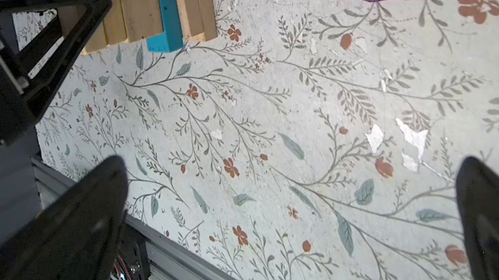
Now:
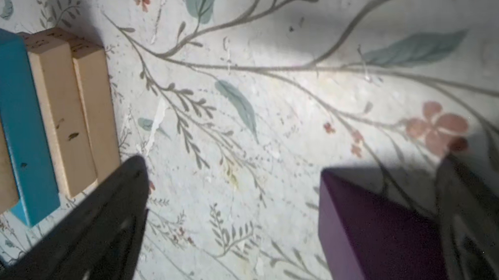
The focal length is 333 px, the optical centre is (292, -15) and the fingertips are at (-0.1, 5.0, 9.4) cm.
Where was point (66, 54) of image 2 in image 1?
out of view
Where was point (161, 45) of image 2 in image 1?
out of view
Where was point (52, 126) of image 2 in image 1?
out of view
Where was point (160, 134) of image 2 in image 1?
out of view
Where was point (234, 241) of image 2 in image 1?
[295, 37]
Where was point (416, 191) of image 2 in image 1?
out of view
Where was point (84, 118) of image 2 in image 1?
out of view
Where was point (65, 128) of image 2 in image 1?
out of view
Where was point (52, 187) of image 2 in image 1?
[179, 30]
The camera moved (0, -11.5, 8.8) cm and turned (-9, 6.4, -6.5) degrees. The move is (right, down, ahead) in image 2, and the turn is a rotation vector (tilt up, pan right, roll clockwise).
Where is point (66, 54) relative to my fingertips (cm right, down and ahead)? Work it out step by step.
Match in image 1: out of view, so can't triangulate
Depth by eye ~ 16.1 cm
Right of the camera ~ -10.9 cm
Down from the camera ~ 3.1 cm
Offset = (right, down, depth) - fingertips = (-10.9, 3.1, 16.1) - (-0.1, 5.0, 9.4) = (-10.8, -1.9, 6.7) cm
Would the fingertips close on that exact spot? no
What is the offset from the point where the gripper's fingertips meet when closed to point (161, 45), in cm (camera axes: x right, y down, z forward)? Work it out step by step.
Match in image 1: out of view, so can't triangulate
Depth by eye ~ 15.0 cm
Right of the camera ~ -5.9 cm
Down from the camera ~ 2.5 cm
Offset = (right, down, depth) - fingertips = (-5.9, 2.5, 15.0) - (-0.1, 5.0, 9.4) = (-5.8, -2.5, 5.6) cm
Would the fingertips close on that exact spot? no
